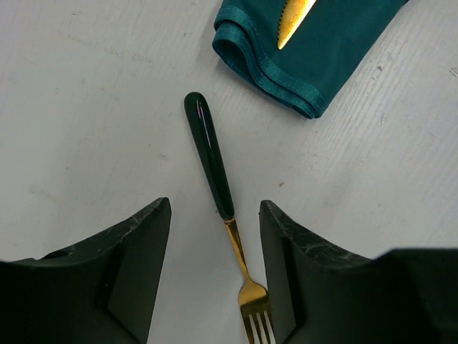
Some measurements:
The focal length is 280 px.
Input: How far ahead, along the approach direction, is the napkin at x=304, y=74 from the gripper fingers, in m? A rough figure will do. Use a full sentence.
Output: To be level with the napkin at x=304, y=74, the gripper must still advance 0.06 meters.
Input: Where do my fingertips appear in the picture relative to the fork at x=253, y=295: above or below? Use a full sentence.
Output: The fingertips appear above the fork at x=253, y=295 in the picture.
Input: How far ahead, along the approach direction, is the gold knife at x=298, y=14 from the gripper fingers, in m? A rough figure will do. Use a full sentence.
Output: To be level with the gold knife at x=298, y=14, the gripper must still advance 0.10 meters.
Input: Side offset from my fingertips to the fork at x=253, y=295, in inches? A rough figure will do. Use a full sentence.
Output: Seen from the wrist camera, the fork at x=253, y=295 is offset from the fingertips by 1 inch to the right.
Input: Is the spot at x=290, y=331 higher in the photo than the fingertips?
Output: No.
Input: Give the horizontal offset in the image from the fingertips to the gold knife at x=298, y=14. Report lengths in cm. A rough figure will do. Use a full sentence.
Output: I need to move sideways to line up with the gold knife at x=298, y=14, and the move is 5 centimeters to the right.
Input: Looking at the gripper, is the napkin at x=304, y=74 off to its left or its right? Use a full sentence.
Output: To center on the napkin at x=304, y=74, the arm must translate right.
